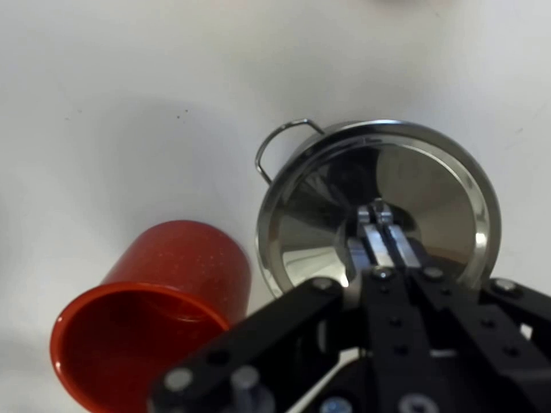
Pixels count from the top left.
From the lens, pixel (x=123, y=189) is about 25.6 centimetres away.
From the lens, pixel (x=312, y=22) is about 21.1 centimetres away.
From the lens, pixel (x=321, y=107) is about 22.7 centimetres away.
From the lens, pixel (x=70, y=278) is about 28.4 centimetres away.
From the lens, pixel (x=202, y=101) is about 23.1 centimetres away.
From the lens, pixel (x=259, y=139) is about 23.7 centimetres away.
